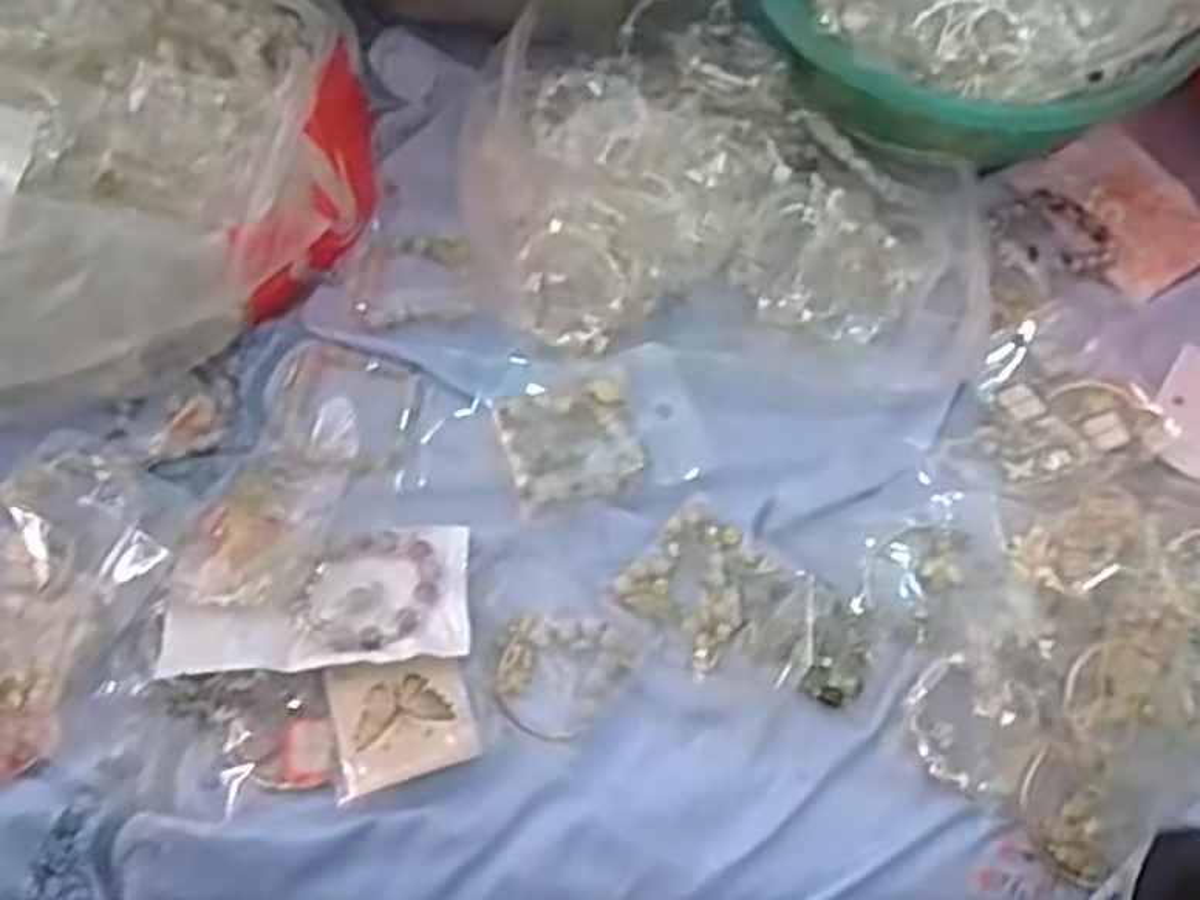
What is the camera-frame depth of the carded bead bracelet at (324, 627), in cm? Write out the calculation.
Edge pixels: (163, 619), (468, 590)
Physical span across the line of sight ≈ 12.9 cm
Span in pixels = sqrt((468 - 163)^2 + (619 - 590)^2) = 306 px
Focal length ≈ 1100 px
Distance = focal length * physical span / span in pixels = 1100 * 12.9 / 306 = 46.4 cm
